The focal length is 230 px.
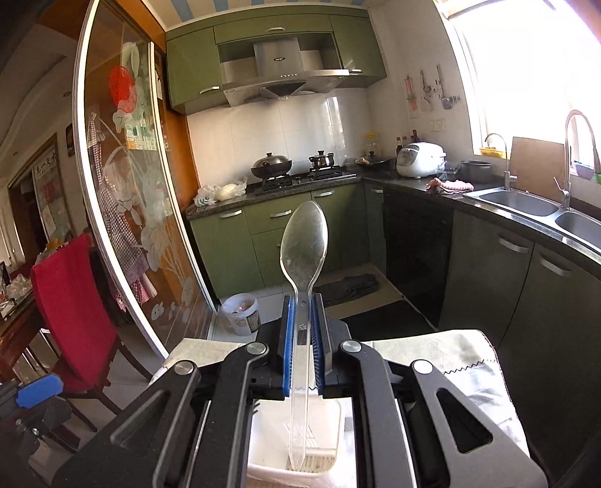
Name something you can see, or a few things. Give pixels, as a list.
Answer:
- holder [271,443]
- clear plastic spoon [304,240]
- red-draped chair [71,300]

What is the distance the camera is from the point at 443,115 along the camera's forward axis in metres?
1.150

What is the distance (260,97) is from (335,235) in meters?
1.336

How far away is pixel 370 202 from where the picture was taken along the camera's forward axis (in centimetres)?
154.6

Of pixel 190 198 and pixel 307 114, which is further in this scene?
pixel 307 114

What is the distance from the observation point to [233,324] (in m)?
1.415

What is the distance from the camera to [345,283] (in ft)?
5.786

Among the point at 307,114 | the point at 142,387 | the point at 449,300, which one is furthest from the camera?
the point at 307,114

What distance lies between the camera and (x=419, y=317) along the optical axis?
4.079 ft

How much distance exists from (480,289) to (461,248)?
18.7 centimetres

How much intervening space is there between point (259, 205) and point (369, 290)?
39.02 inches

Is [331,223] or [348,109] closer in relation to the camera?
[331,223]

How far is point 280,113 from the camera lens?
179.9 cm

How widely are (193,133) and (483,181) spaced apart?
219.9cm

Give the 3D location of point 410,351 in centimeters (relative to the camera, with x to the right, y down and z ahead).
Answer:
(17.9, 16.5, 31.2)

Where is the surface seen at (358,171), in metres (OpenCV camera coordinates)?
(0.462, -0.596, 1.694)

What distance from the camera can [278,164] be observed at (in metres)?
1.620

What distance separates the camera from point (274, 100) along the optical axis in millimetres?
1749
